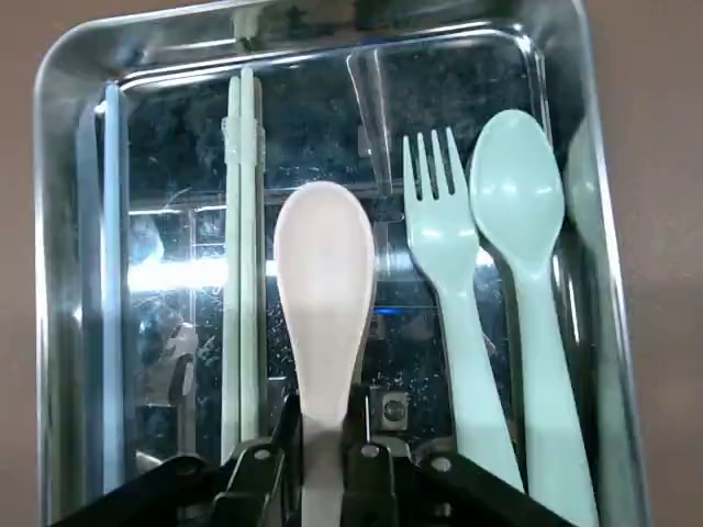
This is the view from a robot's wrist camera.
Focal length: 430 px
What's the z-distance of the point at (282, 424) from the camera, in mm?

128

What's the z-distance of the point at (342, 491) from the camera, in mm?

127

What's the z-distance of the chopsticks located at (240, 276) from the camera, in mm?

167

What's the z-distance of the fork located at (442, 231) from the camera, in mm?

155

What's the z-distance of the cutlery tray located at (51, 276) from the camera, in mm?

159

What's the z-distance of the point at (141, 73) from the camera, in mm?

180

